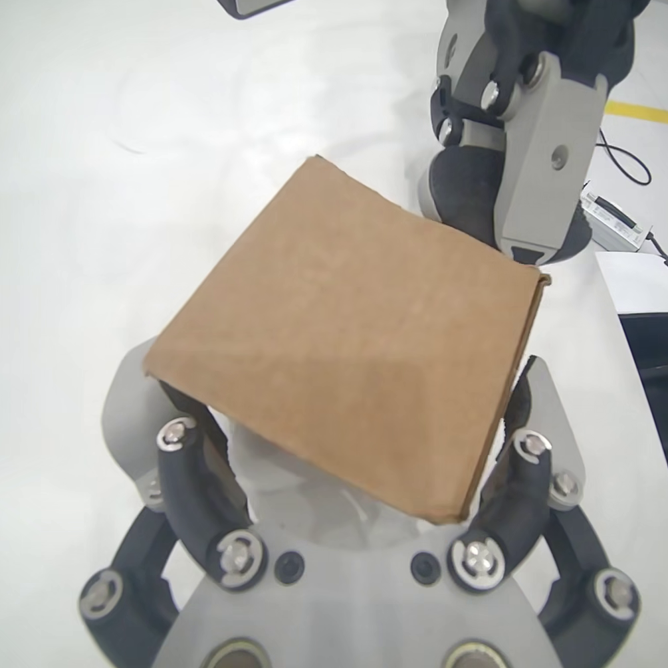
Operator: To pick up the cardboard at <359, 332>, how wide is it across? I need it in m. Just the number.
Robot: 0.084
